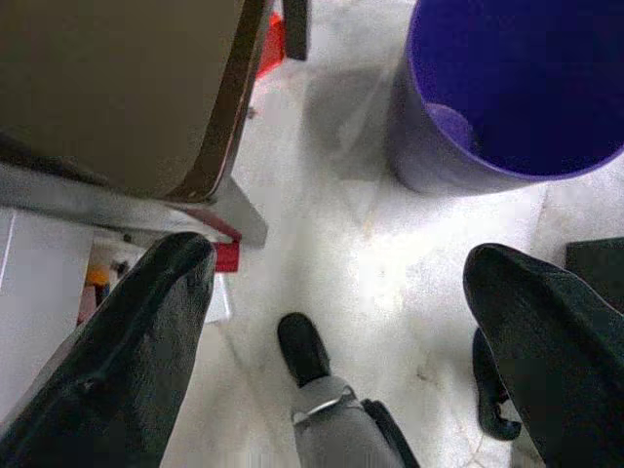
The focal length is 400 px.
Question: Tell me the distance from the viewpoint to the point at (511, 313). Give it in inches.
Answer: 3.3 in

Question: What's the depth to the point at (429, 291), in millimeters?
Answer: 676 mm

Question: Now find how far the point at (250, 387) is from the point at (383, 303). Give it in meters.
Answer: 0.260 m

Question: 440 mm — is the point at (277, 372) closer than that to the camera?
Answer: No

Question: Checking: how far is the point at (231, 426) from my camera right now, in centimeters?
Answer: 64.3 cm

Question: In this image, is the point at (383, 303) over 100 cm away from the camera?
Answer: No

